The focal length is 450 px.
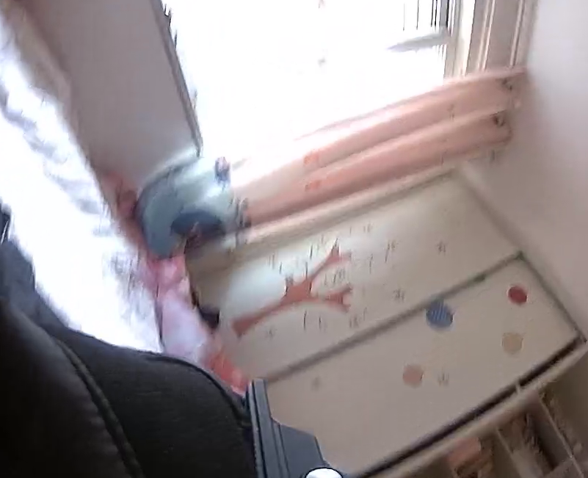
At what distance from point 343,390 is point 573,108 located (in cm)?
157.7

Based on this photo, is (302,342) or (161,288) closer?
(161,288)

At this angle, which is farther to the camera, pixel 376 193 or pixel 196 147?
pixel 376 193

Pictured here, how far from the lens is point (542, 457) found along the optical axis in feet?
5.991

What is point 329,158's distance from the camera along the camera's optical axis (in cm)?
177.6

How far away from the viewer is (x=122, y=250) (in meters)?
1.269

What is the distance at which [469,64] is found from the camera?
187.9cm

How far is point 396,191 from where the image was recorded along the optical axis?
2.234 m

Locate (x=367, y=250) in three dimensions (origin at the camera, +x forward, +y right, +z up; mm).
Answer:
(2141, 350, -52)

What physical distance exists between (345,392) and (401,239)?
31.87 inches

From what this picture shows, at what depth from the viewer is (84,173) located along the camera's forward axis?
1149mm

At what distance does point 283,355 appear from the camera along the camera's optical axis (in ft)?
6.085

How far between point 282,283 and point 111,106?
1.078 meters

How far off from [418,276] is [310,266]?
1.683ft

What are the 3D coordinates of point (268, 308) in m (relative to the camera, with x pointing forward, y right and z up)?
(1.972, -0.111, -0.305)

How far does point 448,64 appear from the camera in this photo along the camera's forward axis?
1.979 metres

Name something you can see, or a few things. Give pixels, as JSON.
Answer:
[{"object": "black puffer jacket", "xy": [45, 453]}]
